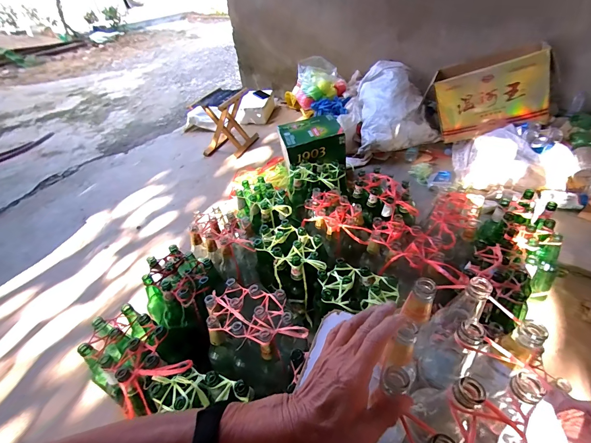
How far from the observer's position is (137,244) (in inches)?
50.07

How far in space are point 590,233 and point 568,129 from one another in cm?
51.5

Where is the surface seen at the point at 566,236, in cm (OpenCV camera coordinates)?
(92.8, 5.2, 101.5)

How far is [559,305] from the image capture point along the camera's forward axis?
2.881ft

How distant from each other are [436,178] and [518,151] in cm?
31.1

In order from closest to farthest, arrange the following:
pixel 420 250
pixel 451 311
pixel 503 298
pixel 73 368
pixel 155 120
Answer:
pixel 451 311
pixel 503 298
pixel 420 250
pixel 73 368
pixel 155 120

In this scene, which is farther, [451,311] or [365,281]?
[365,281]

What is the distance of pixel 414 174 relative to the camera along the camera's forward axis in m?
1.436

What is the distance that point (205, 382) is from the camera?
585mm

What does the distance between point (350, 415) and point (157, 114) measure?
2.807 meters

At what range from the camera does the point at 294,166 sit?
1.187m

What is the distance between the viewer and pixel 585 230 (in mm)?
1019

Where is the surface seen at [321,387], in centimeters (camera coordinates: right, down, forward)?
(2.6, 16.2, 29.0)

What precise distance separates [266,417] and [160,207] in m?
1.370

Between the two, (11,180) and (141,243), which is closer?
(141,243)

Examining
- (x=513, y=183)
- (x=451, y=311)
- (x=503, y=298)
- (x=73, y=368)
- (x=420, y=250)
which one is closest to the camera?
(x=451, y=311)

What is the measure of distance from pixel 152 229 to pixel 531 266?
138.1cm

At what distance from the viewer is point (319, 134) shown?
121.9cm

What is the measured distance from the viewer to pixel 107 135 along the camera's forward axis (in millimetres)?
2396

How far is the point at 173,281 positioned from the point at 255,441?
2.044 feet

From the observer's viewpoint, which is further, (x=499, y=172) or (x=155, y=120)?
(x=155, y=120)

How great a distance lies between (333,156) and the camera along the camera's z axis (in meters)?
1.256

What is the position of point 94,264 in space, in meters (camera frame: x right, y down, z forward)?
(-0.825, 0.179, 1.219)
